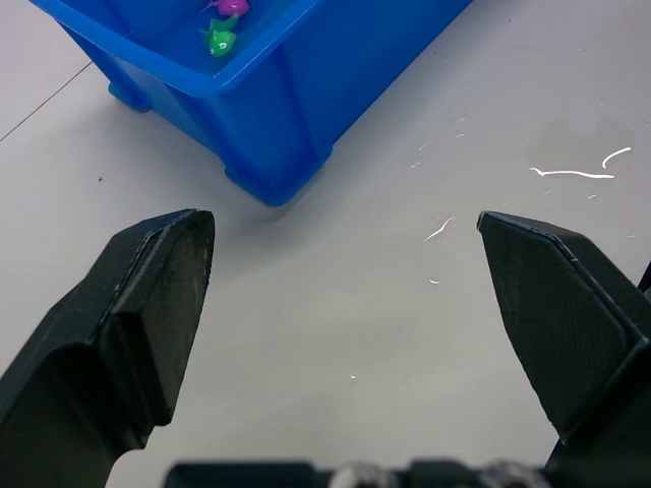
Query: Is the surface at [371, 133] at less than 40 cm from the camera? (yes/no)
Result: yes
Query: Give the 3D distance separating the surface at [185, 219] and the surface at [371, 133]. (Unit: cm) Tell me briefly.
Result: About 17.9 cm.
Query: Estimate how far the surface at [251, 26] lies from the surface at [470, 128] in the physical scene. (Unit: cm) Tell me briefly.
Result: I'd say 17.4 cm.
Query: distance from camera to the surface at [582, 188] (cm)? Tell me briefly.
Result: Close to 18.8 cm.
Query: Can you estimate how far the surface at [150, 227] is from the surface at [582, 188] (cm)? Tell me briefly.
Result: It comes to 19.5 cm.
Query: How far from the camera would you say the surface at [150, 227] is (cm)? Tell me briefly.
Result: I'd say 7.4 cm.
Query: What's the camera depth reading for the surface at [257, 57] (cm)? Tell me briefly.
Result: The surface at [257, 57] sits about 14.7 cm away.
Query: Compared with the surface at [251, 26], is the surface at [470, 128] closer to the camera? (yes/no)
Result: yes
